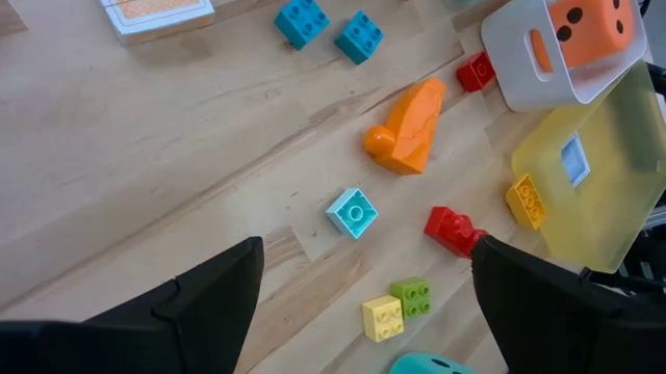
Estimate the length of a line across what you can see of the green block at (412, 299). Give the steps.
Actual size: about 3.6 cm
Opposite edges: (406, 278), (417, 316)
Size in pixels = sqrt((417 - 406)^2 + (316 - 278)^2) = 40 px
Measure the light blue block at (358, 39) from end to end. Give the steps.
Actual size: about 3.7 cm
Opposite edges: (344, 53), (374, 24)
Size in pixels = sqrt((374 - 344)^2 + (53 - 24)^2) = 42 px
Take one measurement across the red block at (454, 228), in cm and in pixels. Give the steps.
Actual size: about 3.8 cm
Opposite edges: (444, 245), (464, 215)
Size in pixels = sqrt((464 - 444)^2 + (245 - 215)^2) = 36 px
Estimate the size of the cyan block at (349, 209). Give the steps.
Actual size: about 3.6 cm
Opposite edges: (338, 198), (366, 227)
Size in pixels = sqrt((366 - 338)^2 + (227 - 198)^2) = 40 px
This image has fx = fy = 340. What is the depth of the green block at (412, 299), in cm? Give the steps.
Depth = focal length * actual size / size in pixels = 340 * 3.6 / 40 = 30.6 cm
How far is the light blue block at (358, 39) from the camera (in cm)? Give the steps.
Depth = focal length * actual size / size in pixels = 340 * 3.7 / 42 = 30.0 cm
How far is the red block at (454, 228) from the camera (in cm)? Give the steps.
Depth = focal length * actual size / size in pixels = 340 * 3.8 / 36 = 35.9 cm
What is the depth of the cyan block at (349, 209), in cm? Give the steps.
Depth = focal length * actual size / size in pixels = 340 * 3.6 / 40 = 30.6 cm
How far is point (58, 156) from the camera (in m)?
0.216
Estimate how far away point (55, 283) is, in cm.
21.4
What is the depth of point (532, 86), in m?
0.377
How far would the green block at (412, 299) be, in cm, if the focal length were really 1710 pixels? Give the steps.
Depth = focal length * actual size / size in pixels = 1710 * 3.6 / 40 = 153.9 cm
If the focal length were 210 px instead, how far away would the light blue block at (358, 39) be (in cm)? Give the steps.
Depth = focal length * actual size / size in pixels = 210 * 3.7 / 42 = 18.5 cm
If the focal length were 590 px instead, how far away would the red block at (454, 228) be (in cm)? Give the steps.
Depth = focal length * actual size / size in pixels = 590 * 3.8 / 36 = 62.3 cm
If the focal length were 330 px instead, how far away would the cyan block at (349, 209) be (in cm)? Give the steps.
Depth = focal length * actual size / size in pixels = 330 * 3.6 / 40 = 29.7 cm
